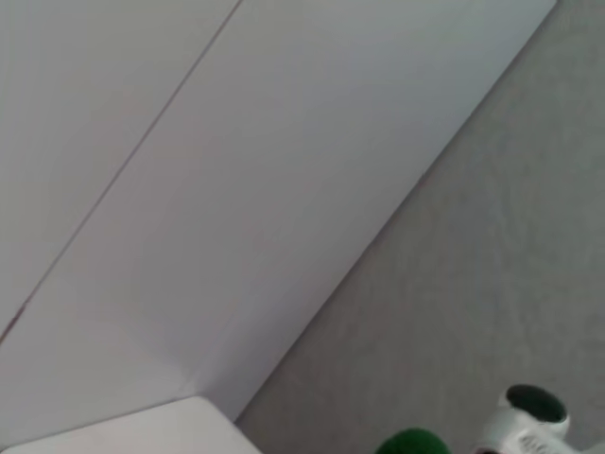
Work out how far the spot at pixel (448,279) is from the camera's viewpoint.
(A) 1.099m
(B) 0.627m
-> (A) 1.099m
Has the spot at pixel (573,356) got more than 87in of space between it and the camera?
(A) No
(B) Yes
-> (A) No
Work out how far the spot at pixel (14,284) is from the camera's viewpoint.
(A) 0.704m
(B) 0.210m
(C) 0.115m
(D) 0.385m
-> (D) 0.385m
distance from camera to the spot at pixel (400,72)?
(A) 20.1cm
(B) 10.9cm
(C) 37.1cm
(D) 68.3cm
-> (D) 68.3cm
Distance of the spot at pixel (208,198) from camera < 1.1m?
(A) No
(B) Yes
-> (B) Yes
